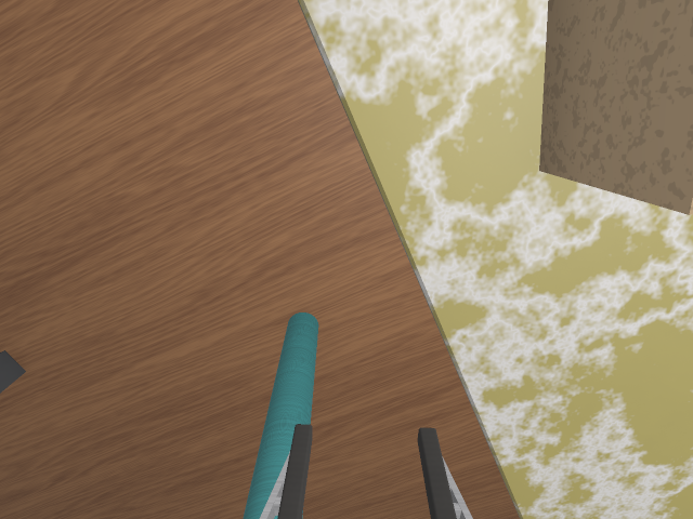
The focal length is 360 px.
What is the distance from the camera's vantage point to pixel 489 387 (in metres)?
0.240

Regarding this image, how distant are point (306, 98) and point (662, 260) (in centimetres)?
77.0

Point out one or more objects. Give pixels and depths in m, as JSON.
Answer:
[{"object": "box", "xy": [620, 97], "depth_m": 0.125}]

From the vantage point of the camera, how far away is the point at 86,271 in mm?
975

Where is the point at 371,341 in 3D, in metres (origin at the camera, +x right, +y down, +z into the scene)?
(0.076, 0.244, 1.082)

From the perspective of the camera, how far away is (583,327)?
0.733ft

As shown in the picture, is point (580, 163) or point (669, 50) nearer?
point (669, 50)

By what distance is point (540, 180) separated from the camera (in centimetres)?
18.8

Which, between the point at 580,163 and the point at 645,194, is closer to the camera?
the point at 645,194

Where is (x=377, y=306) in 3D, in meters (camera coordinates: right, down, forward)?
(0.088, 0.135, 1.038)

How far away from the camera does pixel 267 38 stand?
780 millimetres

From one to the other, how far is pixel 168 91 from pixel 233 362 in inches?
29.58

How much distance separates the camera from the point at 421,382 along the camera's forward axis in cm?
114.6

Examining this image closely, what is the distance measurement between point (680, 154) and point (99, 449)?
160.0 cm

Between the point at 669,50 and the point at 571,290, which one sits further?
the point at 571,290

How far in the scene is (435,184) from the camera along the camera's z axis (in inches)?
7.39

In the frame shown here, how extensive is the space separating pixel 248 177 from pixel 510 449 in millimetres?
800

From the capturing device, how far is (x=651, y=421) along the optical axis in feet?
0.836
